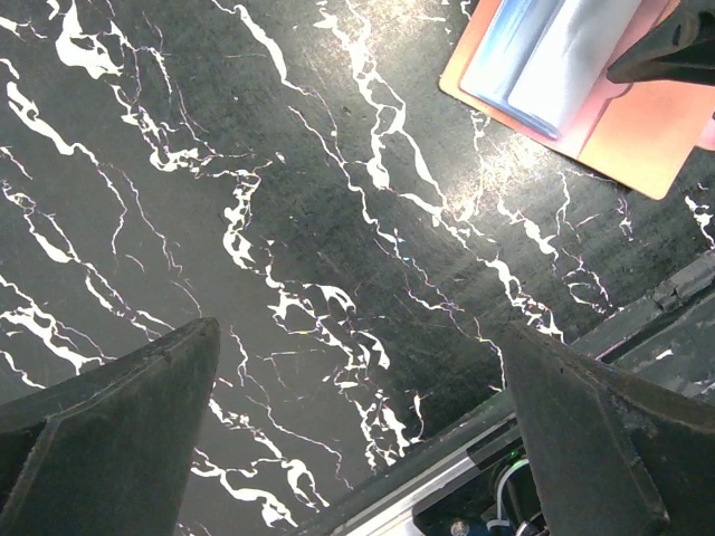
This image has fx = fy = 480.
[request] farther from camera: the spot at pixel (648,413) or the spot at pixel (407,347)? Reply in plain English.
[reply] The spot at pixel (407,347) sits farther back.
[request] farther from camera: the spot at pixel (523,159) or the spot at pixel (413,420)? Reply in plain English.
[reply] The spot at pixel (413,420) sits farther back.
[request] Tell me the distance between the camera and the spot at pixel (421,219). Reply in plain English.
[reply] 32.4 centimetres from the camera.
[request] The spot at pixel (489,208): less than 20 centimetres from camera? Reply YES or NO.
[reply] NO
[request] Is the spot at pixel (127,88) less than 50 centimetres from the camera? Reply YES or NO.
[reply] YES
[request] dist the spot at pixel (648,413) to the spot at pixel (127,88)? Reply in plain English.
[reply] It comes to 32.3 centimetres.
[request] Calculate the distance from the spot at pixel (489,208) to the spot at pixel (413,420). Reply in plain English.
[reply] Straight line: 17.0 centimetres.
